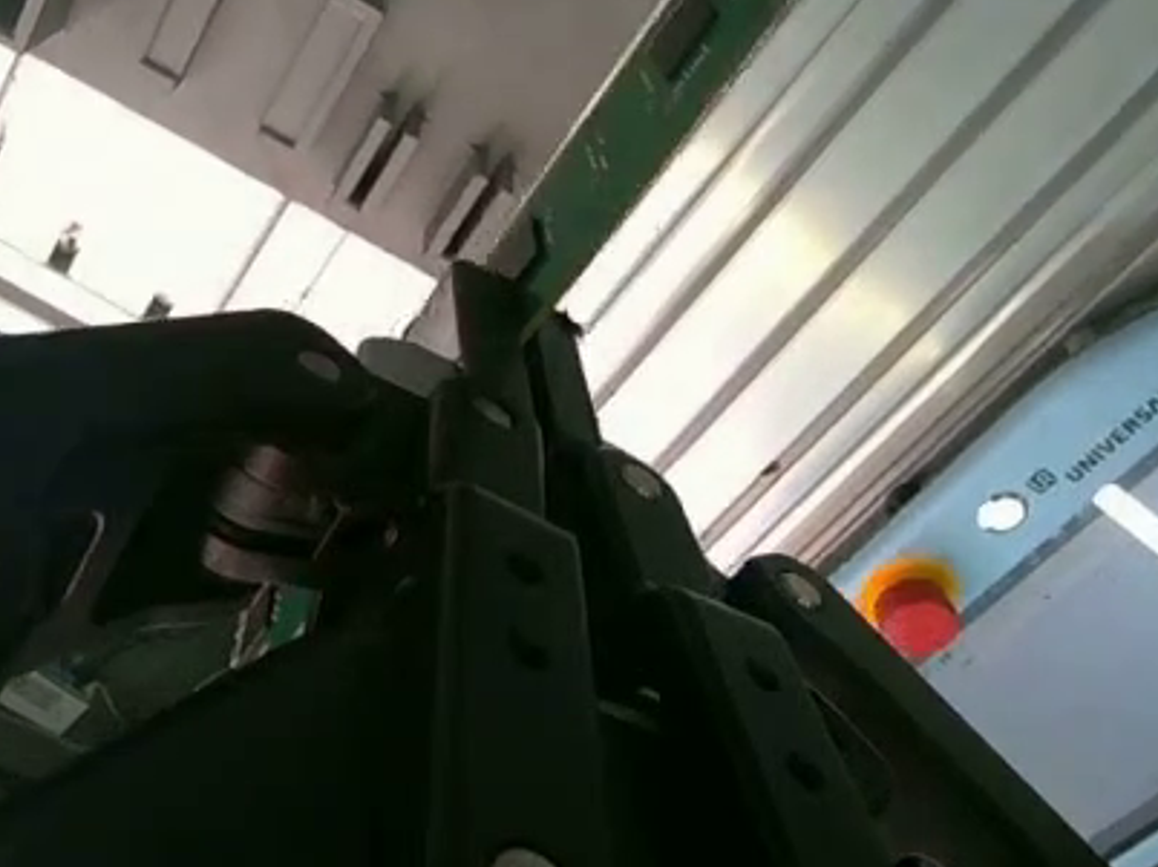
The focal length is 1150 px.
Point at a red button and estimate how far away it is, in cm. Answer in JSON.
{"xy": [920, 617], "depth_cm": 42.4}
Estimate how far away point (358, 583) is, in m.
0.116
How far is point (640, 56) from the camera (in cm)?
15.5
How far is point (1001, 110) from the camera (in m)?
0.379
